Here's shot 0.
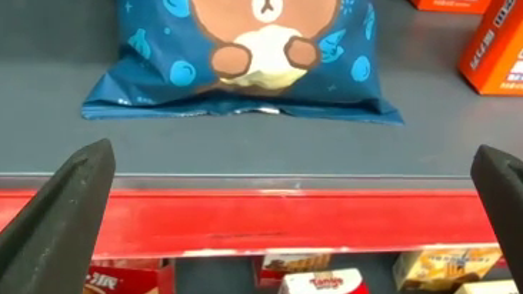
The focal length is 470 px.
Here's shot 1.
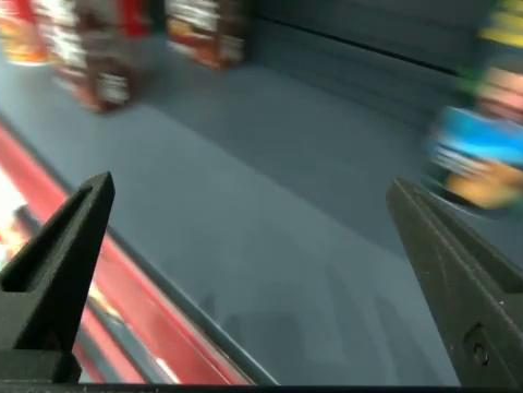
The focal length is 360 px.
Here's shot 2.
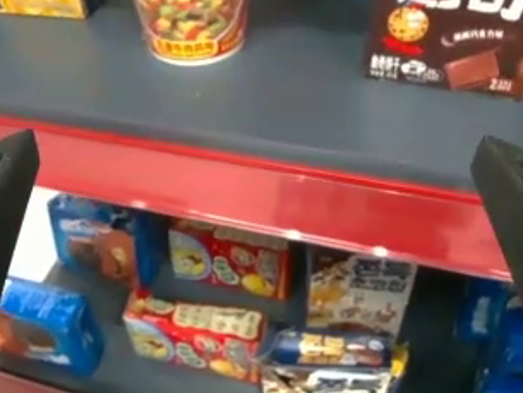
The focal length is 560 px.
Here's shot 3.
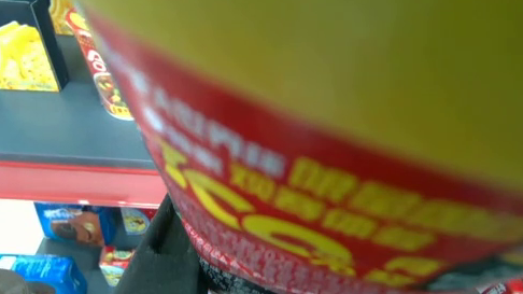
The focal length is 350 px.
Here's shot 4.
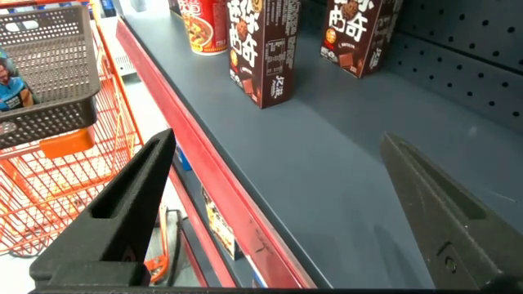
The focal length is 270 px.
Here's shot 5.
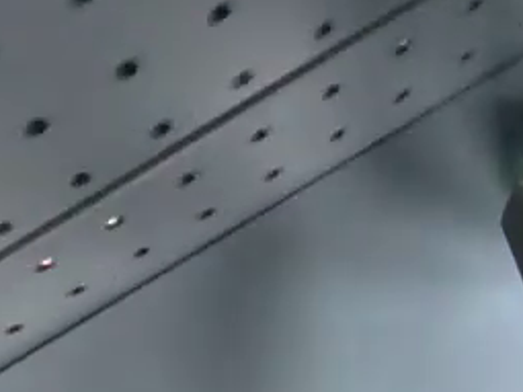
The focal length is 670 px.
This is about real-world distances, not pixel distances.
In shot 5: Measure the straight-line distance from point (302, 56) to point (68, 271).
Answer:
3.6 in.
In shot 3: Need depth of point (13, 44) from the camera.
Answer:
14.1 in.
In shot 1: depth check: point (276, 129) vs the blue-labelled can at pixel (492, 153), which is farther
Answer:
Point (276, 129).
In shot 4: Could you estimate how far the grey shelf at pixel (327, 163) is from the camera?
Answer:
11.0 in.
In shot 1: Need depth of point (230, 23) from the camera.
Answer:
16.5 in.
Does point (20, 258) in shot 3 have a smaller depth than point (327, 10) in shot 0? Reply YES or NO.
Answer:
NO.
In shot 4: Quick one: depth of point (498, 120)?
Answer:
12.7 in.
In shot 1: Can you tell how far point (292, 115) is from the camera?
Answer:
15.4 in.
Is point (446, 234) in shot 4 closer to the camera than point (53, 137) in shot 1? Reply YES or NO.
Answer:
YES.
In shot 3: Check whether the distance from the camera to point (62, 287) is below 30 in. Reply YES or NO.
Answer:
YES.
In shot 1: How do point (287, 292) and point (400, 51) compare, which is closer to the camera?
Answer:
Point (287, 292).
